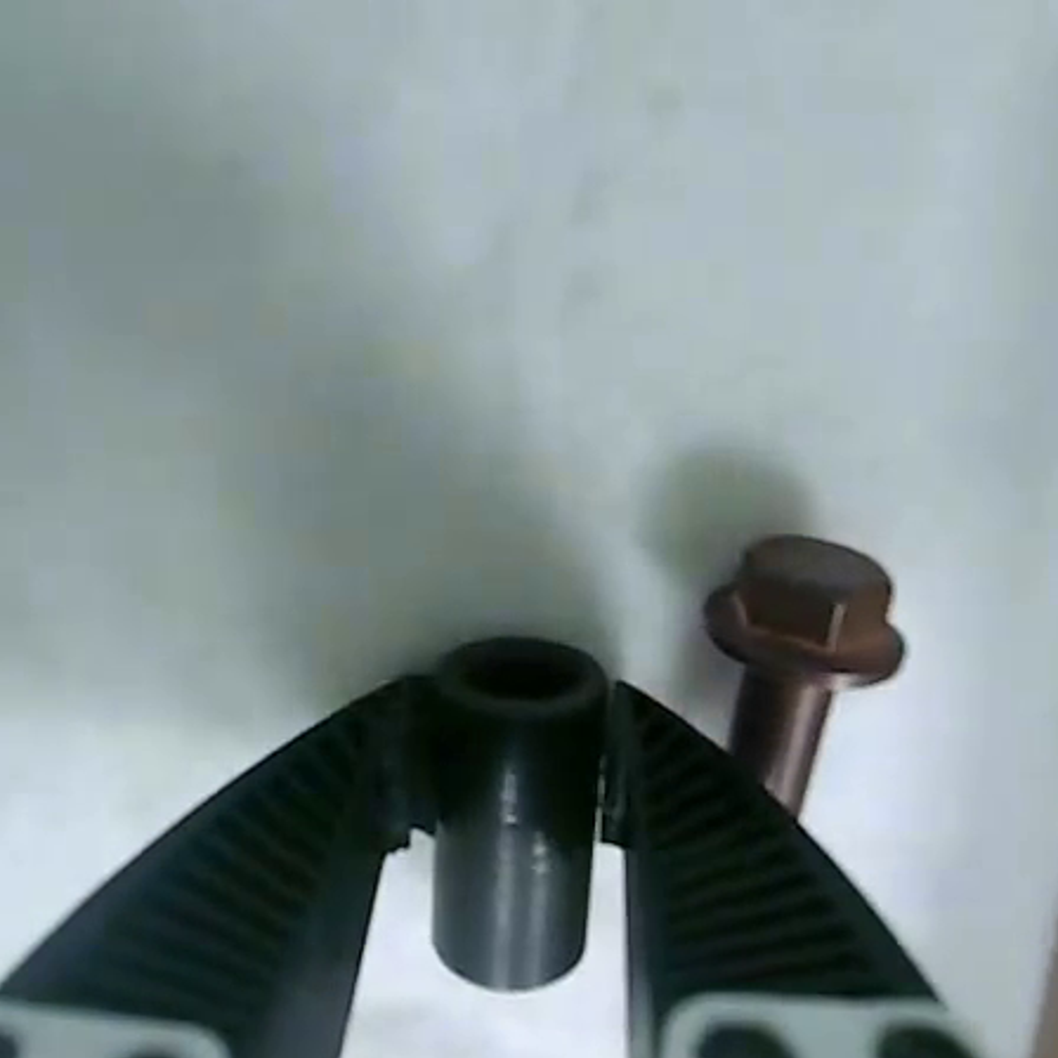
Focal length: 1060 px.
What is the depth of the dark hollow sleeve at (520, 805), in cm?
13.9
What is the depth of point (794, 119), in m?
0.12
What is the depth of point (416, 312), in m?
0.12
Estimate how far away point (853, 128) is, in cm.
12.0
